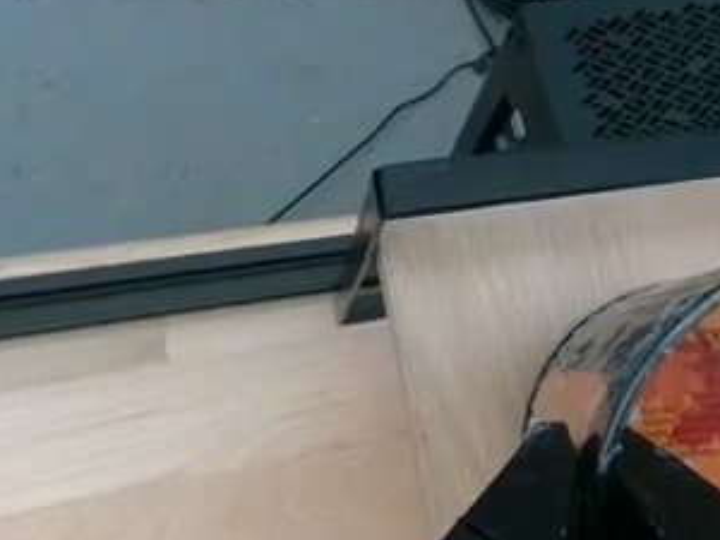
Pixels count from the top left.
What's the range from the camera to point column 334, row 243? 32 centimeters
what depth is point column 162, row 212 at 124 centimeters
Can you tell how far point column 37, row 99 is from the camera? 127 centimeters
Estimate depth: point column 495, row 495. 8 centimeters
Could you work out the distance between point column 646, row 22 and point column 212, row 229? 75 centimeters
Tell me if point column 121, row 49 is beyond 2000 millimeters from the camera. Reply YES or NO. NO
